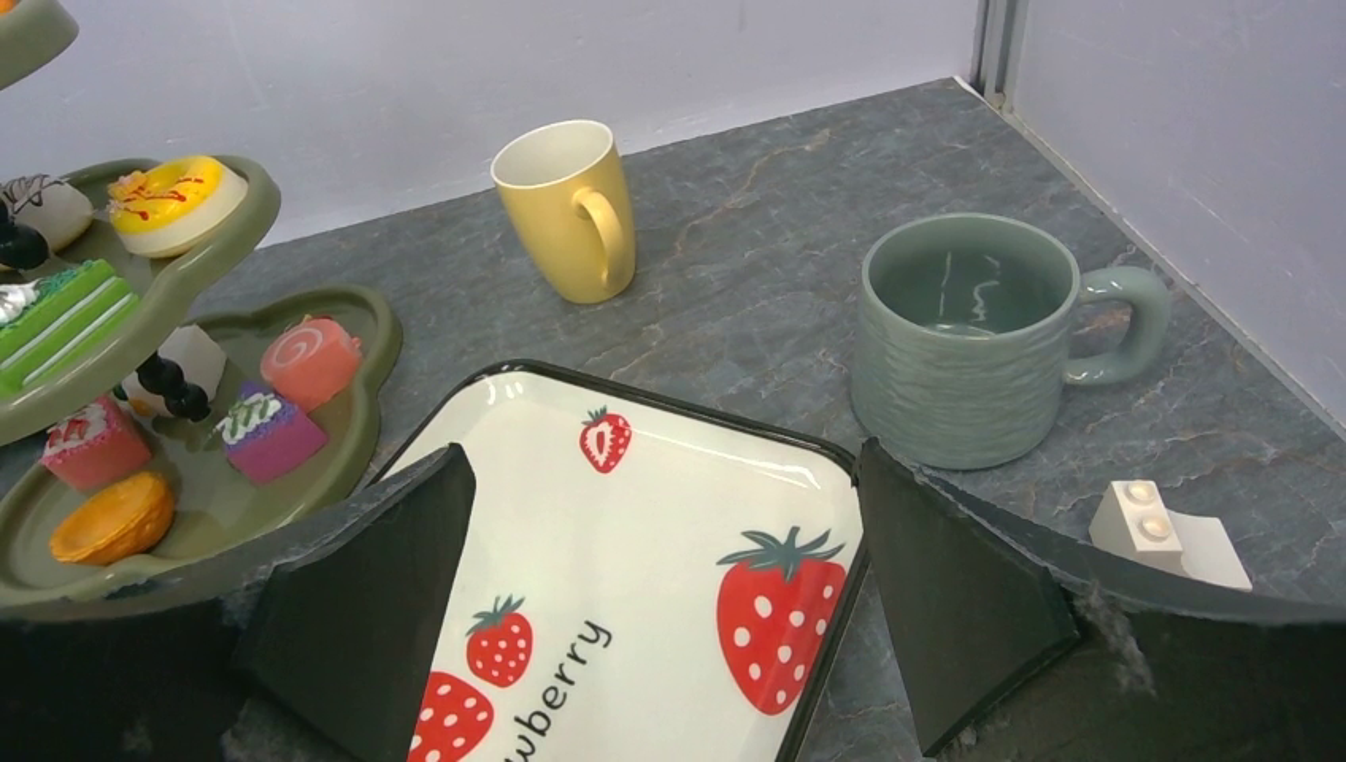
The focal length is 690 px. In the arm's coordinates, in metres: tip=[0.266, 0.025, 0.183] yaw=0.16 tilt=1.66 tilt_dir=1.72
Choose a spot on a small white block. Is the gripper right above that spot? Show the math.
Small white block: pixel (1167, 532)
Spot straight below the gripper: (754, 723)
Error right in the picture: about 0.161 m
Error up in the picture: about 0.044 m
Picture right, in the arm's axes = (cos(yaw), sin(yaw)) = (cos(0.16), sin(0.16)) = (0.987, 0.159)
Picture up, in the arm's axes = (-sin(yaw), cos(yaw)) = (-0.159, 0.987)
Move = error right * picture right + error up * picture up = 0.161 * (0.987, 0.159) + 0.044 * (-0.159, 0.987) = (0.152, 0.069) m
New position = tip + move = (0.266, 0.025) + (0.152, 0.069) = (0.418, 0.094) m
Length of the move = sqrt(0.152^2 + 0.069^2) = 0.167 m
Lined up (within 0.02 m)? 0.167 >= 0.02, so no
